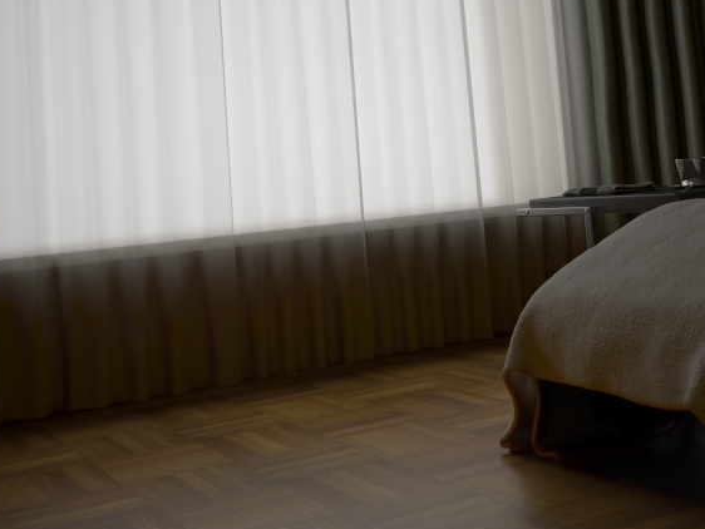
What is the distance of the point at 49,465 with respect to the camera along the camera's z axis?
276 cm

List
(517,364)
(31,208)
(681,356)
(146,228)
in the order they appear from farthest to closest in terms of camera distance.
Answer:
(146,228), (31,208), (517,364), (681,356)

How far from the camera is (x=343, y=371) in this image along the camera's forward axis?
3668mm

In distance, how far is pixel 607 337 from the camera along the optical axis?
212 cm

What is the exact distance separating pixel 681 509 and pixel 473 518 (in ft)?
1.20

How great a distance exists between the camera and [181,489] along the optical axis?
2445 millimetres

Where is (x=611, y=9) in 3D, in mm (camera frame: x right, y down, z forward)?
(948, -928, 3947)

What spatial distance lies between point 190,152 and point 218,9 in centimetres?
45

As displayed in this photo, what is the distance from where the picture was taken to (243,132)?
11.2 feet

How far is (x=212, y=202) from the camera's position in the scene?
334cm

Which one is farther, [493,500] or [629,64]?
[629,64]

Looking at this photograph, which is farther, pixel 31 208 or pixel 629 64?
pixel 629 64

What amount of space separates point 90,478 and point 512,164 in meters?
1.93

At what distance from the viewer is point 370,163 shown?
11.9ft

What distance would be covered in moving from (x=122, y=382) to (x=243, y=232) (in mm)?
565

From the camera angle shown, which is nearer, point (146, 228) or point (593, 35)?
point (146, 228)

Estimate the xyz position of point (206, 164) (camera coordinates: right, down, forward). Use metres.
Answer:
(-0.44, -0.30, 3.33)

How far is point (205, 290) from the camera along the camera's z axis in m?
3.39

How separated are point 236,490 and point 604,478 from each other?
75 cm

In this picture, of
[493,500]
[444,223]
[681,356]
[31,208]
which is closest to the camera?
[681,356]

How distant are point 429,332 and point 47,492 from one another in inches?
61.3

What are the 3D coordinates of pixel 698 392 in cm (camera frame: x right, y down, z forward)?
(57, 21, 186)

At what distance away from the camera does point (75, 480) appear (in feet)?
8.53
